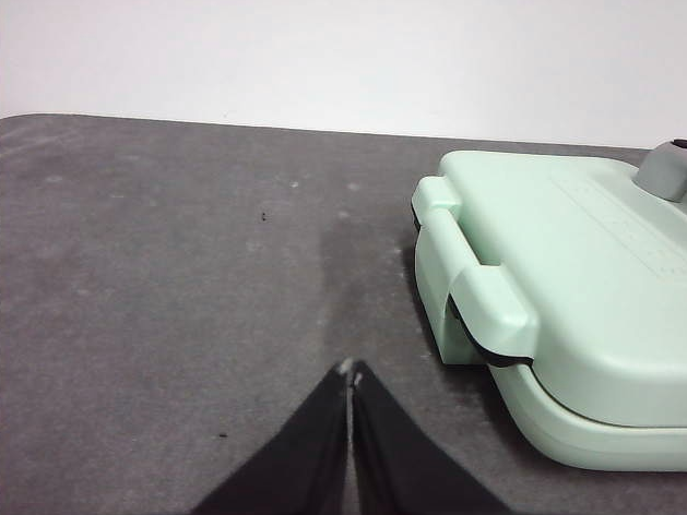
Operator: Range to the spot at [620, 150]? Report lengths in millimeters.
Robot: 736 mm
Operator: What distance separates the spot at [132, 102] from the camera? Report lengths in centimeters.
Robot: 66.4 cm
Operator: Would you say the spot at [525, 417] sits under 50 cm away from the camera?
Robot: yes
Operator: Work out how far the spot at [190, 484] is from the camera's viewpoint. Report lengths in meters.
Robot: 0.230 m
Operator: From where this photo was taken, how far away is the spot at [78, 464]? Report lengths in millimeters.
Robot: 234 mm
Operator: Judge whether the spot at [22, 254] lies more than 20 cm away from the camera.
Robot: yes
